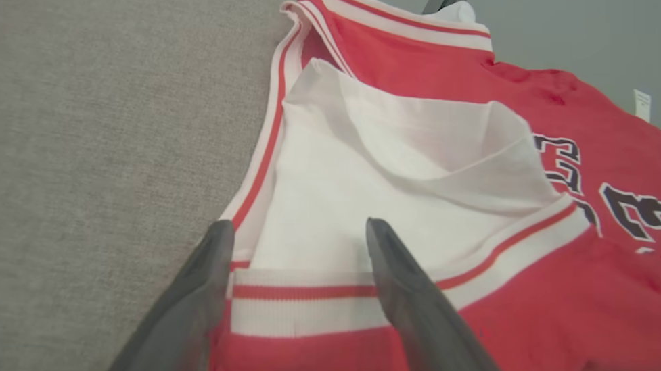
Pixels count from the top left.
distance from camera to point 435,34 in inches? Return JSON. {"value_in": 9.8}
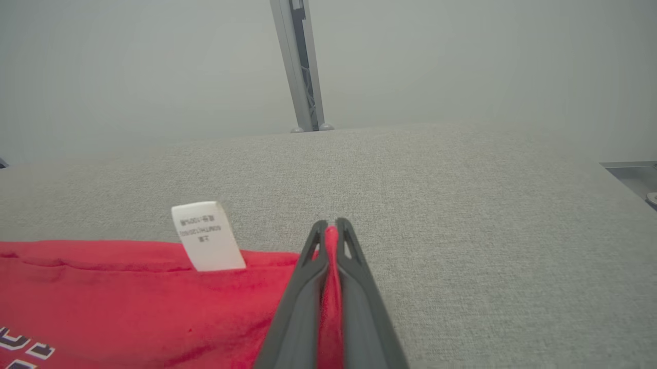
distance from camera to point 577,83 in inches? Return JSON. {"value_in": 21.7}
